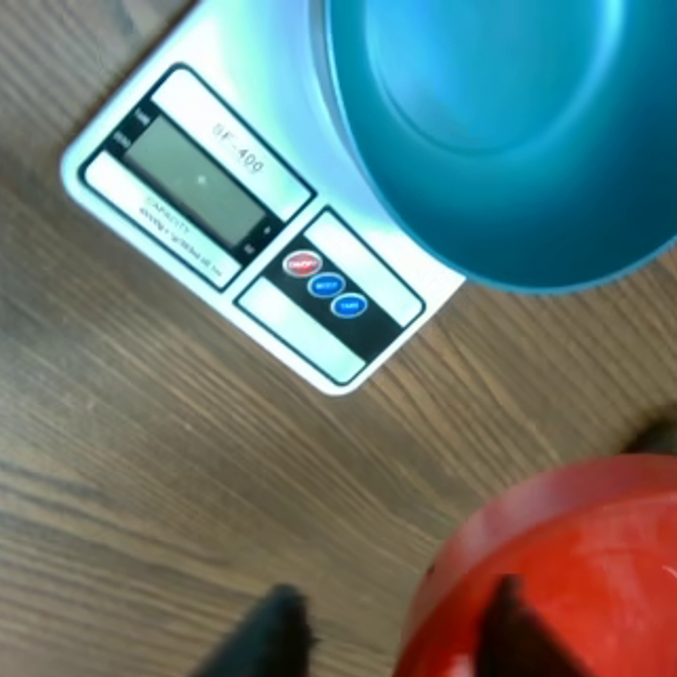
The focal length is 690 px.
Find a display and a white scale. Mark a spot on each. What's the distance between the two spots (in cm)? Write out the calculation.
Display: at (169, 159), depth ≈ 24.3 cm
White scale: at (211, 167), depth ≈ 25.0 cm
Gap in the image plane ≈ 1.3 cm
Depth gap = 25.0 - 24.3 = 0.7 cm
Total distance = sqrt(gap in the image plane^2 + depth gap^2) = sqrt(1.3^2 + 0.7^2) = 1.5 cm
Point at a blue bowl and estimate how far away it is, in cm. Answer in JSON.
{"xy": [557, 119], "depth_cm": 27.6}
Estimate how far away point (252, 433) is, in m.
0.324
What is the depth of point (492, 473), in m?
0.399
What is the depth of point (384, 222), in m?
0.283
